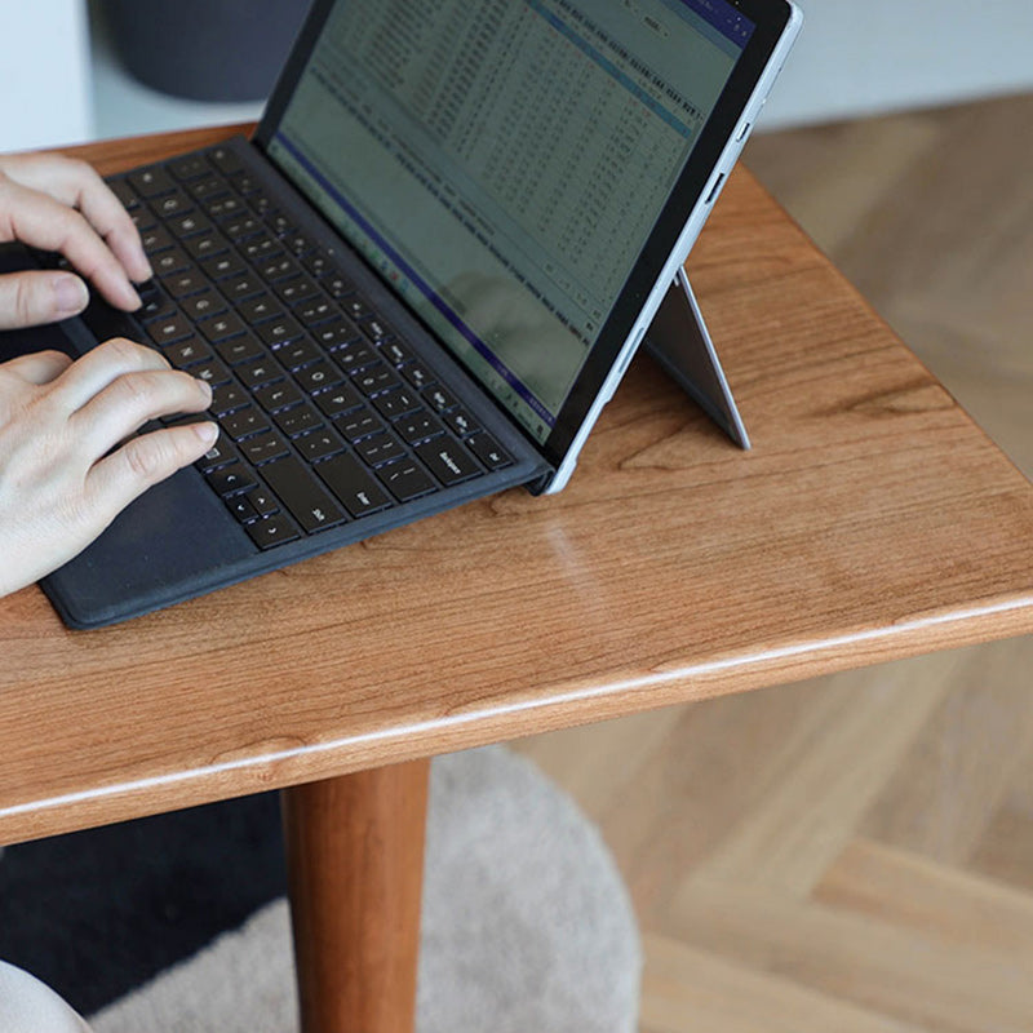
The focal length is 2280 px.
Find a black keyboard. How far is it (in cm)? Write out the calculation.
Pixel: (291, 360)
Edges: (143, 171), (399, 504)
Span in pixels = √((399 - 143)² + (504 - 171)²) = 420 px
Actual span ≈ 24.0 cm
Distance from the camera = focal length × actual span / span in pixels = 2280 × 24.0 / 420 = 130.3 cm
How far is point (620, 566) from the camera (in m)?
1.21
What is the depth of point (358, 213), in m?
1.41
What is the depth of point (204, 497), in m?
1.21
